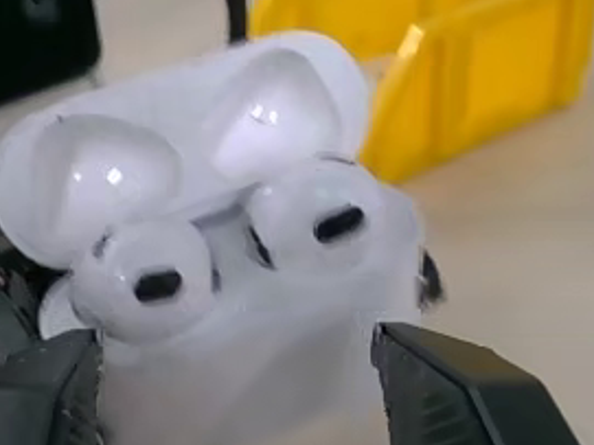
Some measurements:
the smooth earbud at (145, 283) span across: 0.021 meters
